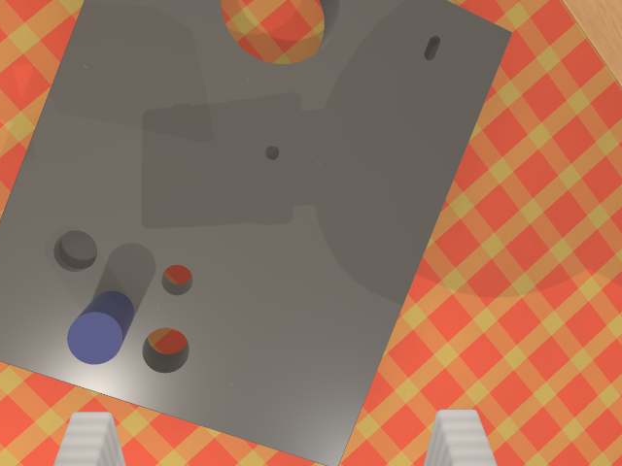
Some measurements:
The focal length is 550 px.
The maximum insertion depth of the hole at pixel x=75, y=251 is 0.008 m.
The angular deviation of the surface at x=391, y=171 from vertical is 90°.
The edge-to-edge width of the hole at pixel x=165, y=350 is 0.019 m.
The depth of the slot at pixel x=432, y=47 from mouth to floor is 0.008 m.
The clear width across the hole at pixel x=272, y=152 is 0.006 m.
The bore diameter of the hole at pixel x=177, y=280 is 0.013 m.
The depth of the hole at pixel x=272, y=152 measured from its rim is 0.003 m.
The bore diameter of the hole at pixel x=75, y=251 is 0.016 m.
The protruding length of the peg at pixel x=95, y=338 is 0.038 m.
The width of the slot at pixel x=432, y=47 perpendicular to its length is 0.005 m.
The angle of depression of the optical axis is 77°.
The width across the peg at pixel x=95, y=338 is 0.018 m.
